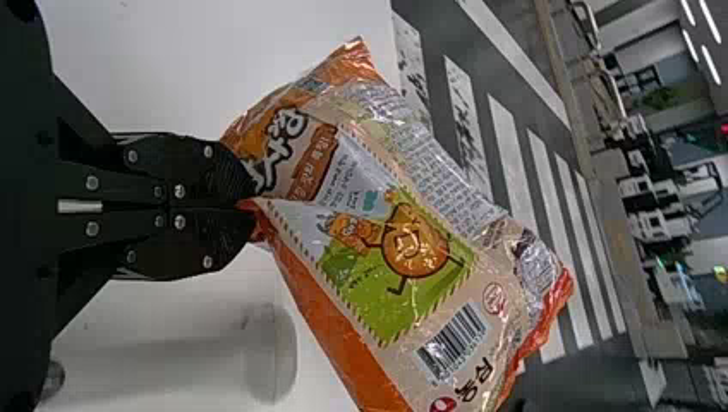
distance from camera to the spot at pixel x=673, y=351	4862 millimetres
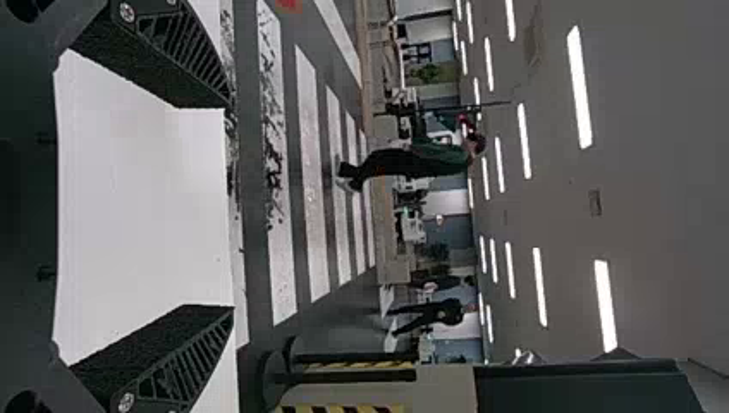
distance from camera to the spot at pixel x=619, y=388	1308 millimetres
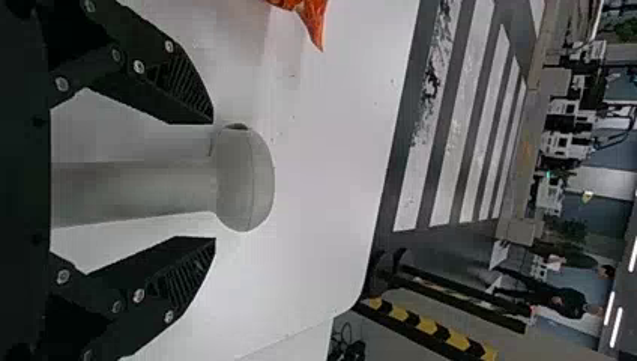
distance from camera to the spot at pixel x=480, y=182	4097 millimetres
